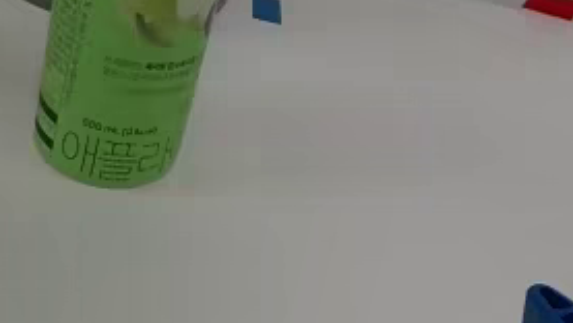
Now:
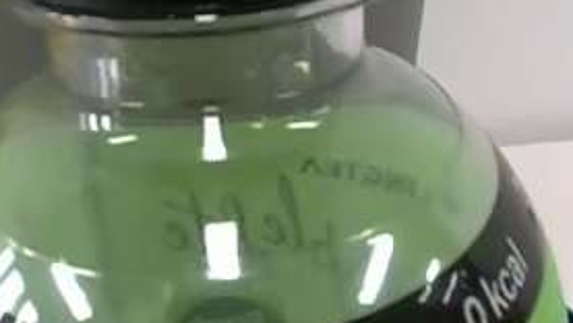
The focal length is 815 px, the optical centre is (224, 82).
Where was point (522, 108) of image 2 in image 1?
out of view
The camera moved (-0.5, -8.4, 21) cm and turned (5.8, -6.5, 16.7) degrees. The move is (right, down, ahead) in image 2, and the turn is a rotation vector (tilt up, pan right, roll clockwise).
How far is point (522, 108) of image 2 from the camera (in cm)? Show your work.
Same point in image 1: out of view, so can't triangulate
Estimated depth ≈ 40.0 cm
